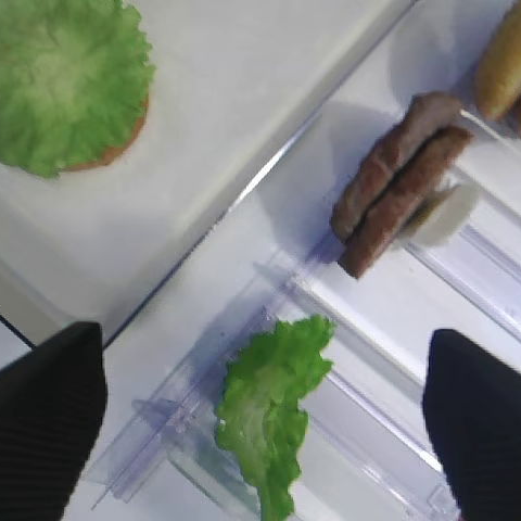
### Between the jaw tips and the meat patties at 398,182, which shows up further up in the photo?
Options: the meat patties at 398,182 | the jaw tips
the meat patties at 398,182

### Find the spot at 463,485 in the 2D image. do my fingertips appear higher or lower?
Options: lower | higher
higher

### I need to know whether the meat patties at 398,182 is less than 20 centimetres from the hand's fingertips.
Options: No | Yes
Yes

